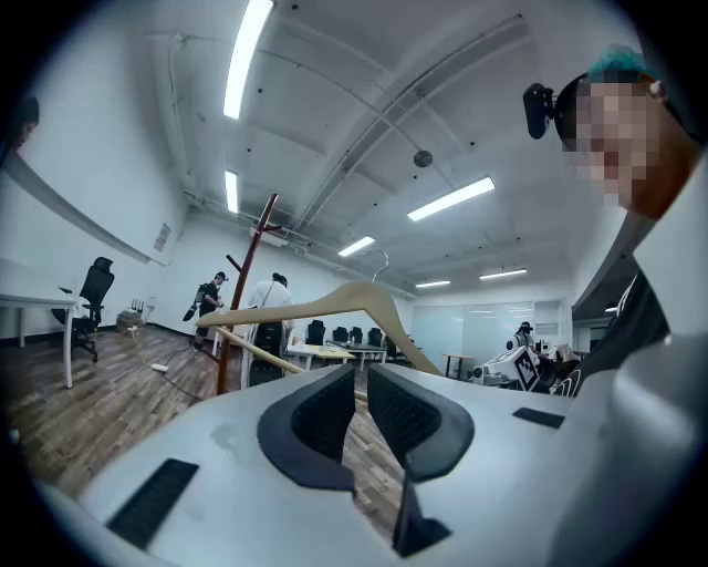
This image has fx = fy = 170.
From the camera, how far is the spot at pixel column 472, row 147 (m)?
1.614
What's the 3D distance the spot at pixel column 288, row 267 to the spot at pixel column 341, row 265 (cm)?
148.9
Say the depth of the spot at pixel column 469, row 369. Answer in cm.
394.8
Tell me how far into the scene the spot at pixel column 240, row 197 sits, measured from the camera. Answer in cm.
307.9
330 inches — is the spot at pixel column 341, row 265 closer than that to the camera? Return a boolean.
true
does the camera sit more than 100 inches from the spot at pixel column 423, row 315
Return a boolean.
true
